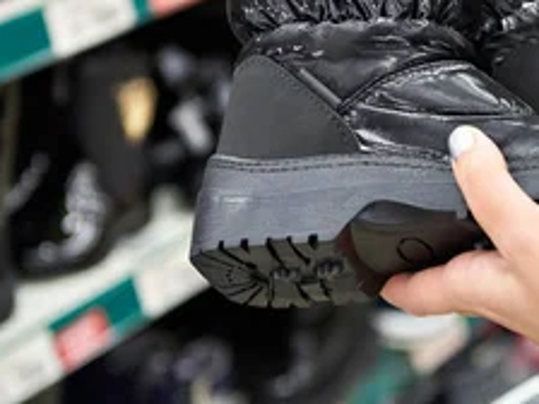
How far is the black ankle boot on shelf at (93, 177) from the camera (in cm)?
172.6
